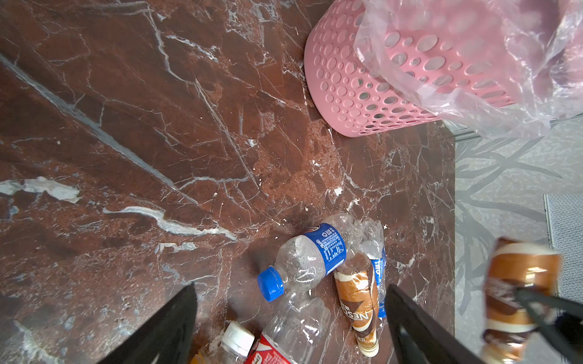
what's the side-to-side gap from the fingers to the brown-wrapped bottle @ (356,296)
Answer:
9.5 centimeters right.
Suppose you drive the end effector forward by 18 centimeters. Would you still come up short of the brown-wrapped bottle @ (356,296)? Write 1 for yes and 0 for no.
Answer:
0
